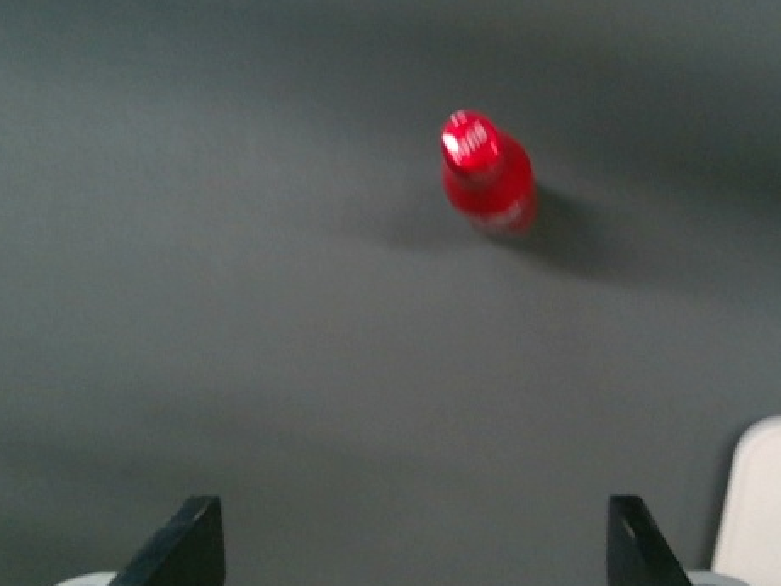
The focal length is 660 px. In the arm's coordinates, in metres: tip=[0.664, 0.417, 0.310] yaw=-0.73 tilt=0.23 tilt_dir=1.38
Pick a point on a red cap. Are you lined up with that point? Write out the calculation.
Red cap: pixel (469, 136)
Going straight down, the gripper lands at: (495, 386)
Gap right in the picture ≈ 0.004 m
Gap up in the picture ≈ 0.131 m
Picture right, in the arm's axes = (cos(yaw), sin(yaw)) = (cos(-0.73), sin(-0.73)) = (0.745, -0.667)
Picture up, in the arm's axes = (-sin(yaw), cos(yaw)) = (0.667, 0.745)
Move = gap right × picture right + gap up × picture up = 0.004 × (0.745, -0.667) + 0.131 × (0.667, 0.745) = (0.090, 0.095) m
Goal = tip + move = (0.664, 0.417) + (0.090, 0.095) = (0.754, 0.512) m
Distance to move = √(0.090² + 0.095²) = 0.131 m
Lined up (within 0.02 m)? 0.131 ≥ 0.02, so no
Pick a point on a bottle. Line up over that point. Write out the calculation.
Bottle: pixel (488, 179)
Going straight down, the gripper lands at: (495, 386)
Gap right in the picture ≈ 0.011 m
Gap up in the picture ≈ 0.114 m
Picture right, in the arm's axes = (cos(yaw), sin(yaw)) = (cos(-0.73), sin(-0.73)) = (0.745, -0.667)
Picture up, in the arm's axes = (-sin(yaw), cos(yaw)) = (0.667, 0.745)
Move = gap right × picture right + gap up × picture up = 0.011 × (0.745, -0.667) + 0.114 × (0.667, 0.745) = (0.084, 0.078) m
Goal = tip + move = (0.664, 0.417) + (0.084, 0.078) = (0.748, 0.495) m
Distance to move = √(0.084² + 0.078²) = 0.115 m
Lined up to begin with (within 0.02 m)? 0.115 ≥ 0.02, so no
